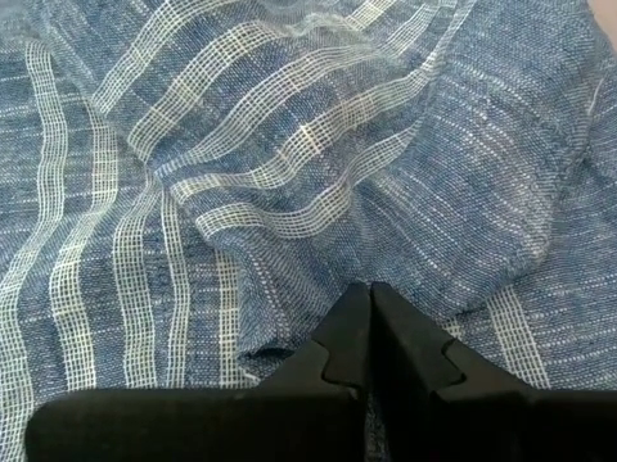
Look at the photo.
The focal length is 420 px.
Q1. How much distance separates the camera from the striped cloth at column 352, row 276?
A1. approx. 10.9 centimeters

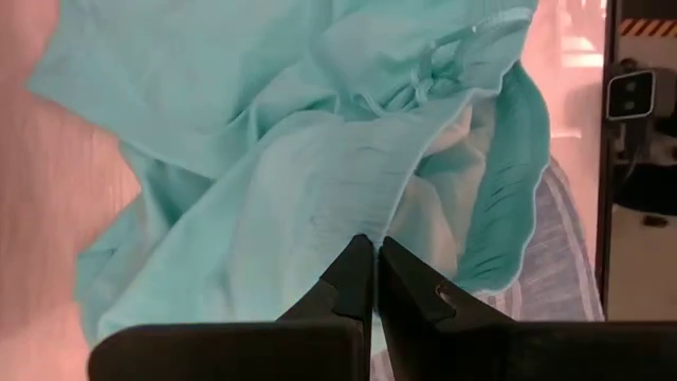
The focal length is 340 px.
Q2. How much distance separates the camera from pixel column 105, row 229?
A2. approx. 28.6 centimeters

